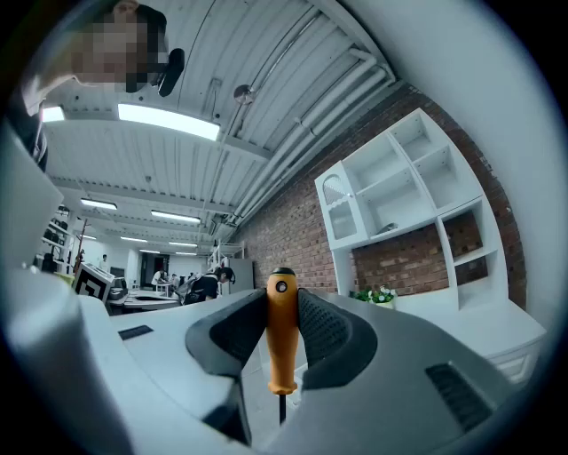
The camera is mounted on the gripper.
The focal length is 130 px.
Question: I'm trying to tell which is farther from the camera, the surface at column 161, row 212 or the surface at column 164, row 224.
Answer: The surface at column 164, row 224.

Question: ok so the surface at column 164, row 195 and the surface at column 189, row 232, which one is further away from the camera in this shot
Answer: The surface at column 189, row 232.

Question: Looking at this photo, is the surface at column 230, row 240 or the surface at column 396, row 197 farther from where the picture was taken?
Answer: The surface at column 230, row 240.

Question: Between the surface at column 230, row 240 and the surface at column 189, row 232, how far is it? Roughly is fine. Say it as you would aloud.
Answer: One hundred forty-nine centimetres.

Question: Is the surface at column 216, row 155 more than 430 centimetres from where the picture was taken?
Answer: No.

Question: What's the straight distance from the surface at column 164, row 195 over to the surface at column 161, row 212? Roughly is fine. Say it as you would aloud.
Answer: Thirty-nine centimetres.

